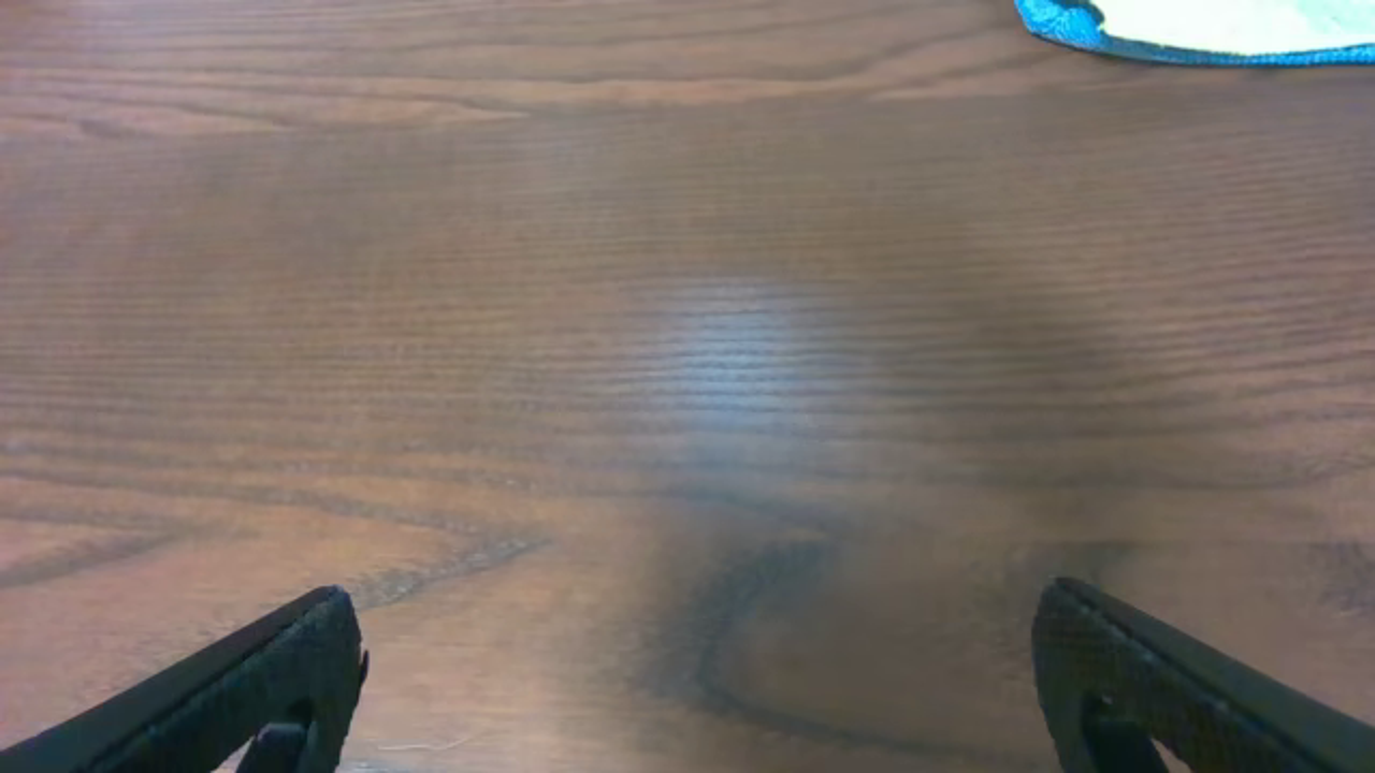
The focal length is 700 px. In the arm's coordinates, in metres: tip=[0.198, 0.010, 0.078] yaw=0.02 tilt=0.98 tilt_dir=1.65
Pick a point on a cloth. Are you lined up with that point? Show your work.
Cloth: pixel (1234, 33)
Spot straight below the gripper: (713, 716)
Error right in the picture ≈ 0.205 m
Error up in the picture ≈ 0.233 m
Picture right, in the arm's axes = (cos(yaw), sin(yaw)) = (cos(0.02), sin(0.02)) = (1.000, 0.020)
Picture up, in the arm's axes = (-sin(yaw), cos(yaw)) = (-0.020, 1.000)
Move = error right × picture right + error up × picture up = 0.205 × (1.000, 0.020) + 0.233 × (-0.020, 1.000) = (0.200, 0.237) m
Target = tip + move = (0.198, 0.010) + (0.200, 0.237) = (0.398, 0.247) m
Distance to move = √(0.200² + 0.237²) = 0.310 m
Lined up (within 0.02 m)? 0.310 ≥ 0.02, so no
